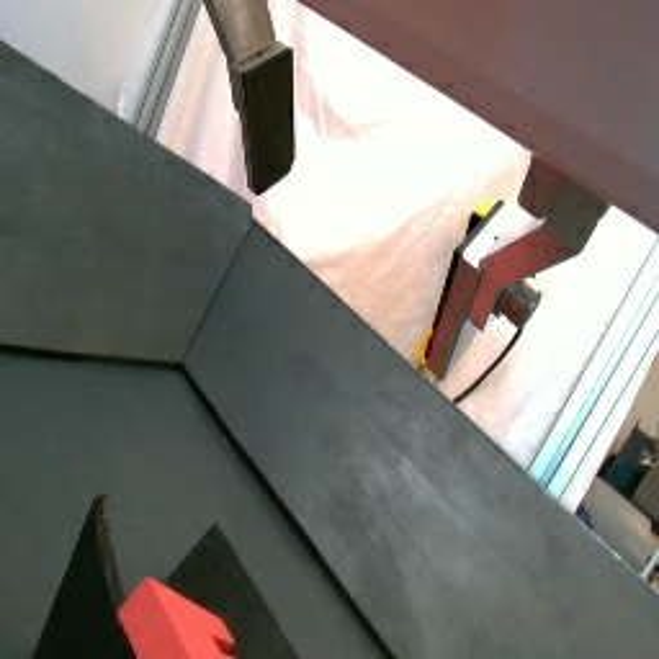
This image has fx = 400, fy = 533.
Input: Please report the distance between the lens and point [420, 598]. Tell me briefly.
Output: Depth: 35.5 centimeters.
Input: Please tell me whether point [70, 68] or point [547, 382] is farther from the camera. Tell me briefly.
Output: point [70, 68]
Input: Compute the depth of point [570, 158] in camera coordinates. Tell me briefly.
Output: I'd say 6.9 centimeters.
